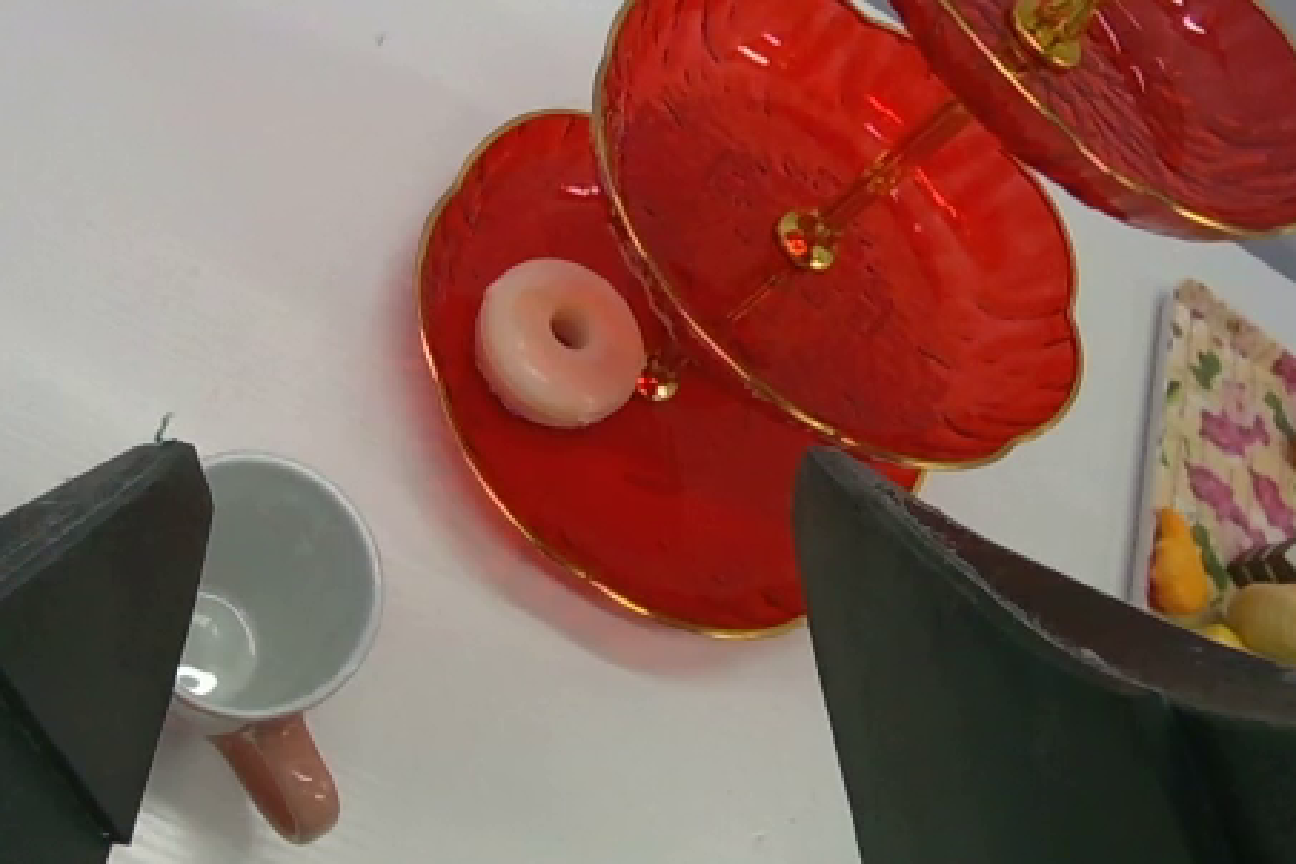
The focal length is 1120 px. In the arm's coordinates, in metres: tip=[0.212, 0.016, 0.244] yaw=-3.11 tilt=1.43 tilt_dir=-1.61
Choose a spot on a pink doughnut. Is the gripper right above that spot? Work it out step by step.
Pink doughnut: pixel (562, 359)
Where the gripper would land: (245, 699)
Offset right in the image ≈ 0.110 m
Offset up in the image ≈ 0.147 m
Image right, in the arm's axes = (cos(yaw), sin(yaw)) = (cos(-3.11), sin(-3.11)) = (-1.000, -0.032)
Image up, in the arm's axes = (-sin(yaw), cos(yaw)) = (0.032, -1.000)
Move = offset right × image right + offset up × image up = 0.110 × (-1.000, -0.032) + 0.147 × (0.032, -1.000) = (-0.105, -0.151) m
Target = tip + move = (0.212, 0.016) + (-0.105, -0.151) = (0.107, -0.135) m
Length of the move = √((-0.105)² + (-0.151)²) = 0.184 m
Lined up (within 0.02 m)? 0.184 ≥ 0.02, so no
